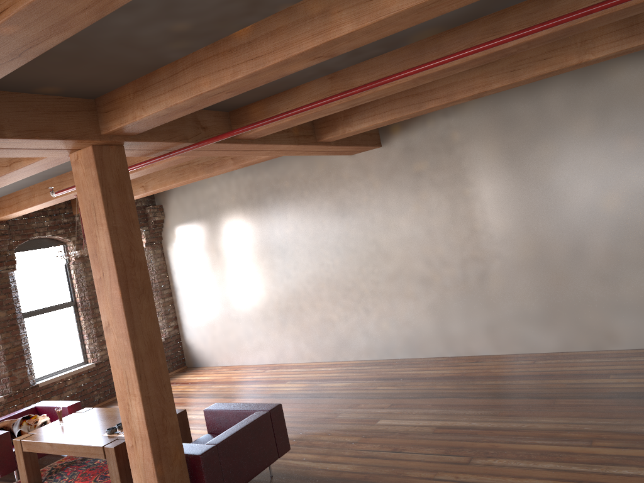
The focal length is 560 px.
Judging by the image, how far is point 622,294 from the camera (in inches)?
258

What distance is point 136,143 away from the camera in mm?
4410

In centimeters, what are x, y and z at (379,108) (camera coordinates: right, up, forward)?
(63, 117, 607)

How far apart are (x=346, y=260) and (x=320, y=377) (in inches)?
69.3

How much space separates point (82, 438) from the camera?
5528 millimetres

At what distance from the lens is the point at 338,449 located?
5.37 metres

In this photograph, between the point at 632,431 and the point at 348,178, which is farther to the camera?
the point at 348,178

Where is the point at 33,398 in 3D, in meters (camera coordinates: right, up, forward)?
(-4.22, -2.68, 8.16)

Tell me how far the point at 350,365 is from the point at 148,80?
584 centimetres

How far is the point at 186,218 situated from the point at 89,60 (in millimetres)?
7094

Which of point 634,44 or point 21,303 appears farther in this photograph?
point 21,303

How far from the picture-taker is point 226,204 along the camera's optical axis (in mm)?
9686

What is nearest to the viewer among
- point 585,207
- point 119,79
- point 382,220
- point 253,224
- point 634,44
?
point 119,79

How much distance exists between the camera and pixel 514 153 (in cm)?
705

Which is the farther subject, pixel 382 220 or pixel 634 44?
pixel 382 220

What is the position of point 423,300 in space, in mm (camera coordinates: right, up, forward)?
(1440, -1199, 7898)

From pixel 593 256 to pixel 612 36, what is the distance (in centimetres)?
285

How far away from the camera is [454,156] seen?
7466mm

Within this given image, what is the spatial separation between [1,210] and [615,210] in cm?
786

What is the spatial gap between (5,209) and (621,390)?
771cm

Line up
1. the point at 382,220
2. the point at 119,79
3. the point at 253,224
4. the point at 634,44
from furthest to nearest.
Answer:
the point at 253,224
the point at 382,220
the point at 634,44
the point at 119,79

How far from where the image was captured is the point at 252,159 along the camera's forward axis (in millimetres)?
7069

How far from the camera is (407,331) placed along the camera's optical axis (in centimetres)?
808
